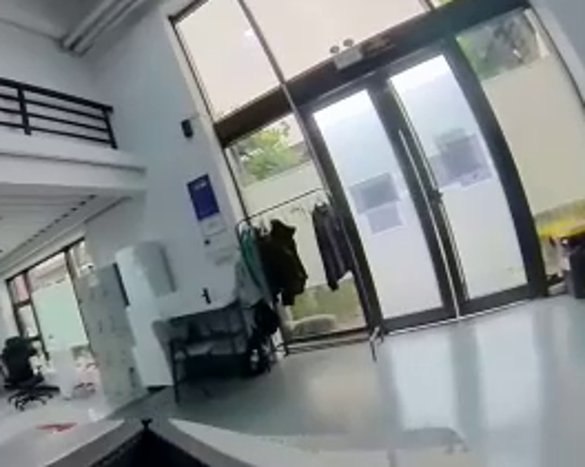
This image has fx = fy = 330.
in the picture how much farther away the spot at 65,7 is than the spot at 240,381
Answer: 56 centimetres
Tell me the distance between the camera and the spot at 235,337.
Answer: 330 centimetres
From where this photo was taken, how far away is the spot at 366,277?
Answer: 348 centimetres
What's the camera's distance to the spot at 109,246?
Answer: 396 centimetres
